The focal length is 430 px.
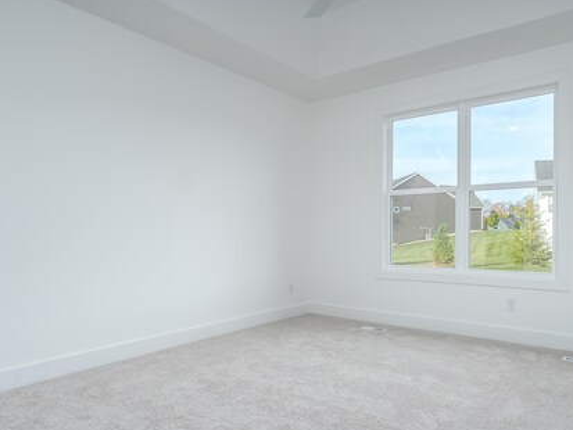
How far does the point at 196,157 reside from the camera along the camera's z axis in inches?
161

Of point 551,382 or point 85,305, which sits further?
point 85,305

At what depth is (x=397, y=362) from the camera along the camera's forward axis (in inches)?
123

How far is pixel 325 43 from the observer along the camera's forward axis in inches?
170

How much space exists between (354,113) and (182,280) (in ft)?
8.47

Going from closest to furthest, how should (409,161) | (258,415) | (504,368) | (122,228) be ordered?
(258,415), (504,368), (122,228), (409,161)

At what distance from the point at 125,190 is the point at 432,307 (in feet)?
9.67

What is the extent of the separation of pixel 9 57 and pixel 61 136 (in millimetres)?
535

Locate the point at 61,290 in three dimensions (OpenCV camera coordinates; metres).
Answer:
(-1.52, 0.53, 3.20)

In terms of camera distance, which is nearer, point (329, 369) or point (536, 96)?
point (329, 369)

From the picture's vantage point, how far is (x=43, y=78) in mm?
3186

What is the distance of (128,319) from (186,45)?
7.55 ft

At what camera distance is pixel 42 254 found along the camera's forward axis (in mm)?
3120

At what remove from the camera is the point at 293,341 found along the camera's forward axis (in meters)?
3.83

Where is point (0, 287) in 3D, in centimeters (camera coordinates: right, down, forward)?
(-175, 46, 294)

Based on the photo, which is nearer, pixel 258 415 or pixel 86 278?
pixel 258 415

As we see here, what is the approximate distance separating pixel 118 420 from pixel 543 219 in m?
3.52

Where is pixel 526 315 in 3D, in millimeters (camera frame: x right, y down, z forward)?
(2088, 875, 3489)

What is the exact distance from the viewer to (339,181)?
497 centimetres

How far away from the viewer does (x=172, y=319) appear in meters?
3.85

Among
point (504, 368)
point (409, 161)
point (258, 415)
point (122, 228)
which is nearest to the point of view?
point (258, 415)

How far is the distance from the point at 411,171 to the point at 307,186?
4.21ft

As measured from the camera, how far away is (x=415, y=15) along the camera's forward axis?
144 inches
